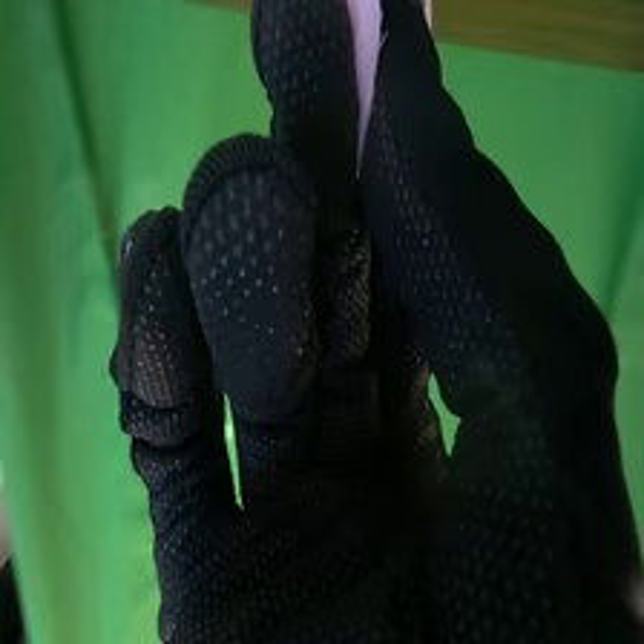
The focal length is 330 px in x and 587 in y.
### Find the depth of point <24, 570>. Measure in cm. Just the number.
73.7

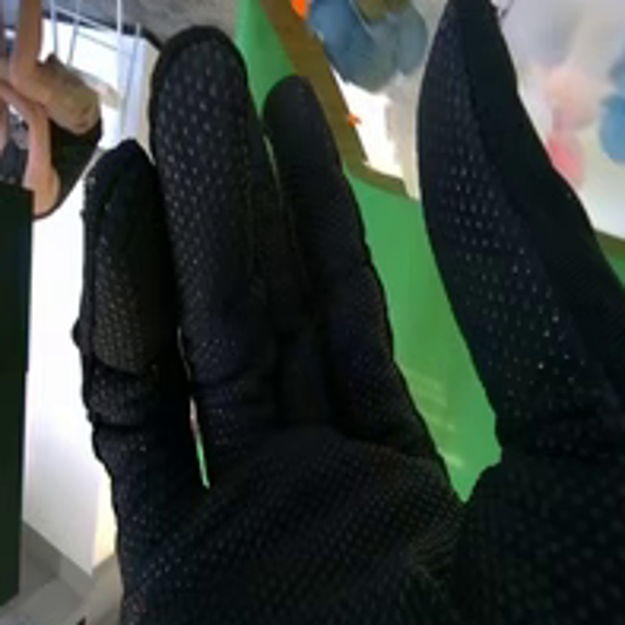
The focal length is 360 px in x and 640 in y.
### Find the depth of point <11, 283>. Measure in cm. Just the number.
48.9

